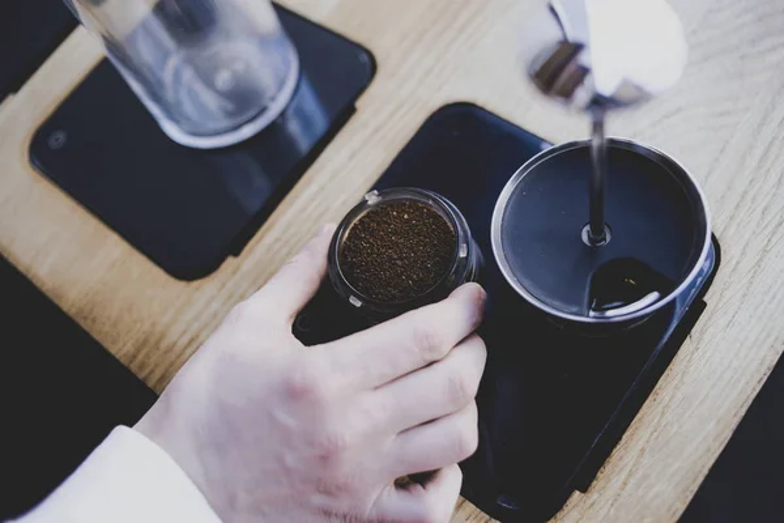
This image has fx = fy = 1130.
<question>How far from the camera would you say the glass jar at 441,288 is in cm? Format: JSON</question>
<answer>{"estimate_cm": 52.4}</answer>
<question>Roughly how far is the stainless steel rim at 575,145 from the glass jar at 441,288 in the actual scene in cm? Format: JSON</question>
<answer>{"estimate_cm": 9.2}</answer>
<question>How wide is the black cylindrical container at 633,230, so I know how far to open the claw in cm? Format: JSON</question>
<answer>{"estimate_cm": 9.7}</answer>
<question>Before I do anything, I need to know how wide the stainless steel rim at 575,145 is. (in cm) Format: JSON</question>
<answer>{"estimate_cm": 9.9}</answer>
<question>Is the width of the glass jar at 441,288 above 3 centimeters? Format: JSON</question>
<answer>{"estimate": true}</answer>
